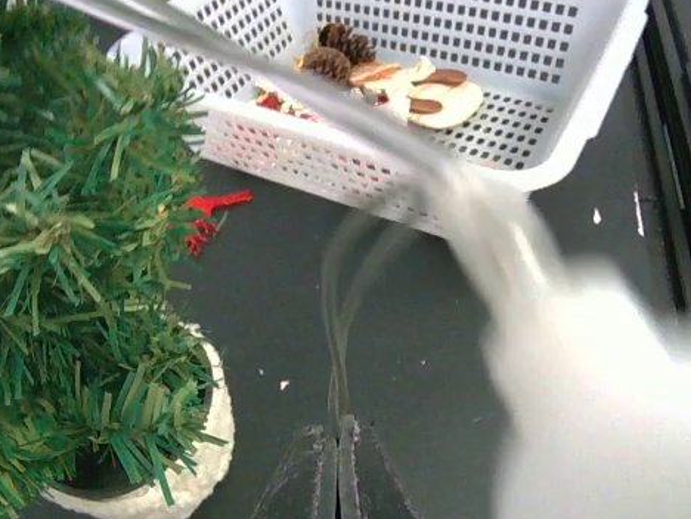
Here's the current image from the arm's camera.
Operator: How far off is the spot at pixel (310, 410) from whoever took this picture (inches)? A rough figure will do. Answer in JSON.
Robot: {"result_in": 14}
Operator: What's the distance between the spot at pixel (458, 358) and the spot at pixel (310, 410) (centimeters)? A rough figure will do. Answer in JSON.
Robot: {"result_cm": 10}
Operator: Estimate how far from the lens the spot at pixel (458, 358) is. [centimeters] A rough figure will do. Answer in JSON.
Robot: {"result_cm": 36}
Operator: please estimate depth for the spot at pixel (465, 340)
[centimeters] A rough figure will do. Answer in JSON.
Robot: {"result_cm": 36}
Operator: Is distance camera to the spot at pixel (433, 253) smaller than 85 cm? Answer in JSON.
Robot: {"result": true}
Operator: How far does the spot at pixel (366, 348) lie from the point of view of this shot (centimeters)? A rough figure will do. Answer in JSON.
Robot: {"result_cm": 37}
